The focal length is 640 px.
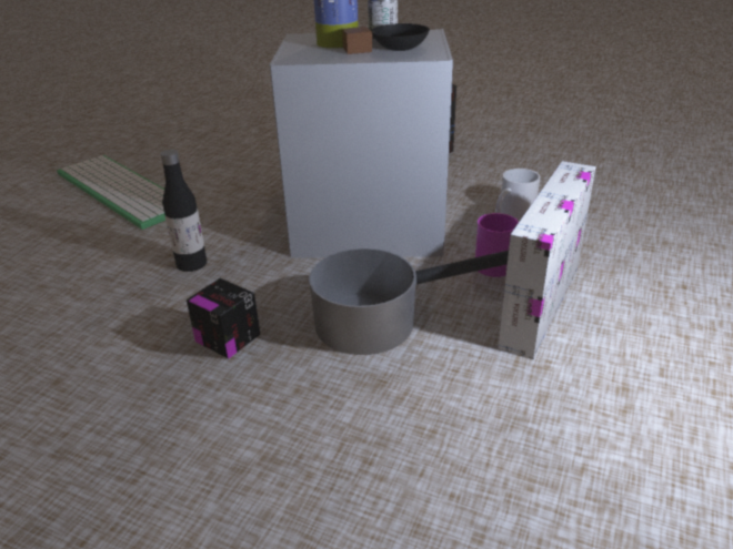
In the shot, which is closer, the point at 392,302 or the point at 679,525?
the point at 679,525

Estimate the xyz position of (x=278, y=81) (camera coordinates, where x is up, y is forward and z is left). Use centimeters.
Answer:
(32.2, 106.8, 14.7)

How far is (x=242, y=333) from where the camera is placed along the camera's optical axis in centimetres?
101.7

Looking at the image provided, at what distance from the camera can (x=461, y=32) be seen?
2753 millimetres

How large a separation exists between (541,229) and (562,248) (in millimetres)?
89

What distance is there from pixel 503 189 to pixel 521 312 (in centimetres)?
42.1

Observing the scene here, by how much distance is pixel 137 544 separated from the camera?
29.07 inches

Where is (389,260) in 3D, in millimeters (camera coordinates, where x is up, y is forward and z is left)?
(24, 1090, -38)

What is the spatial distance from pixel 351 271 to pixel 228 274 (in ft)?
0.84

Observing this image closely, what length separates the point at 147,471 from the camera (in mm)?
826

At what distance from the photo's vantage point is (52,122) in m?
1.96

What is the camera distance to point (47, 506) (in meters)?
0.78

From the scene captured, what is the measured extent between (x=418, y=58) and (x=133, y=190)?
78.3cm

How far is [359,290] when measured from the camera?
44.76 inches

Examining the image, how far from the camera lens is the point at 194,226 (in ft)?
3.89

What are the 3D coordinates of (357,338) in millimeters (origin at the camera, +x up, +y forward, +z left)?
(-99, 991, 15)

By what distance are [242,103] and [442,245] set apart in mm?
1102

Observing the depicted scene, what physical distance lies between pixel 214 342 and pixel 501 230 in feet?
1.84

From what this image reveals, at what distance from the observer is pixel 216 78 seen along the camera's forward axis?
7.566ft
